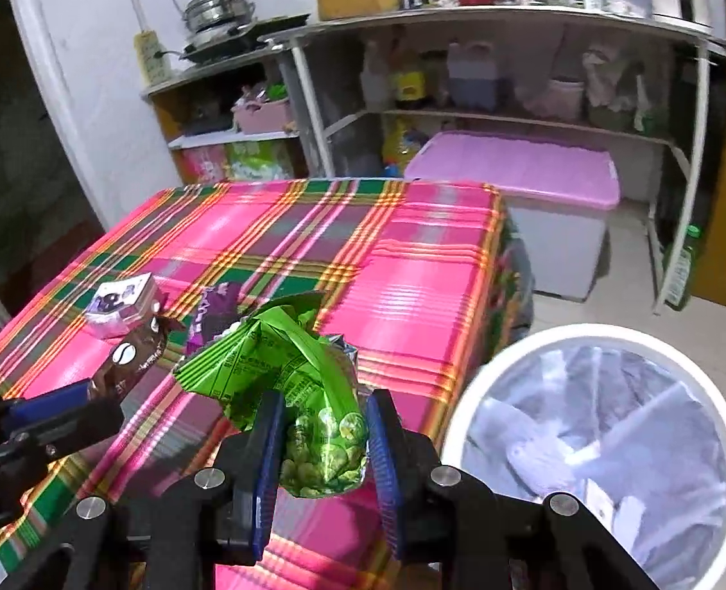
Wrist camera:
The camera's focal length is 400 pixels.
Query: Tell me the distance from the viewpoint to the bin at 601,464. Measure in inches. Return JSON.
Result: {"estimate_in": 12.4}
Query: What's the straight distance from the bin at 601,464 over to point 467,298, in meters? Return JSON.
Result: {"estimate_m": 0.227}
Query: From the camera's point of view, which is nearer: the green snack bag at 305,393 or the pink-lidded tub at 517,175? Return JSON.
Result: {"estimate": "green snack bag"}
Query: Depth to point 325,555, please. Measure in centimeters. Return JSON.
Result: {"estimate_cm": 17.1}
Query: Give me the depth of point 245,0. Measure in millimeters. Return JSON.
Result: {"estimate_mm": 1254}
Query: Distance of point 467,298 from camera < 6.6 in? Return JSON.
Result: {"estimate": false}
